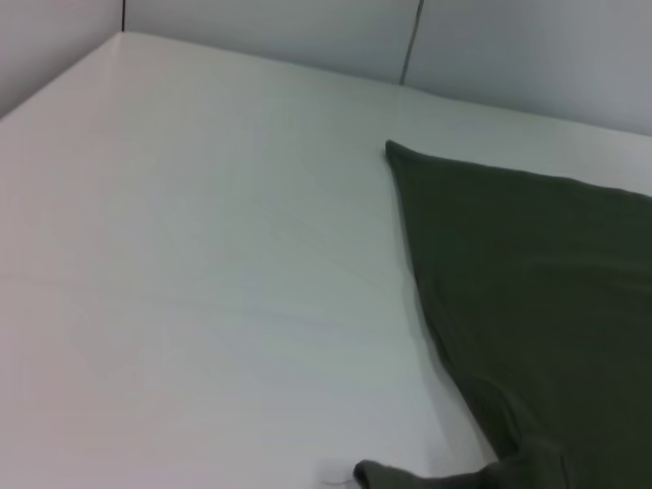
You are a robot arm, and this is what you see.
Input: Tell me the distance from the viewpoint to the spot at pixel (144, 131). Use a full sentence.
Output: The spot at pixel (144, 131) lies at roughly 21.3 in from the camera.
Input: the depth at the shirt at (540, 295)? Use a full sentence.
Output: The shirt at (540, 295) lies at roughly 16.1 in from the camera.
Input: Depth reading at the spot at pixel (145, 271)? Use a full sentence.
Output: In camera coordinates, the spot at pixel (145, 271) has a depth of 13.8 in.
Input: Give an estimate of the distance between the spot at pixel (357, 364) and the shirt at (540, 295). Use a full sentence.
Output: The segment joining the spot at pixel (357, 364) and the shirt at (540, 295) has a length of 6.3 in.
Input: Along the viewing direction, how far away is the spot at pixel (444, 365)? Use a full sentence.
Output: The spot at pixel (444, 365) appears at a camera distance of 12.9 in.
Input: How far into the scene is the spot at pixel (357, 364), counting from the camera? Use a full sentence.
Output: The estimated depth of the spot at pixel (357, 364) from the camera is 12.3 in.
Input: Find the distance between the spot at pixel (292, 377) and the camera. Use a full sentence.
Output: The distance between the lens and the spot at pixel (292, 377) is 11.6 in.
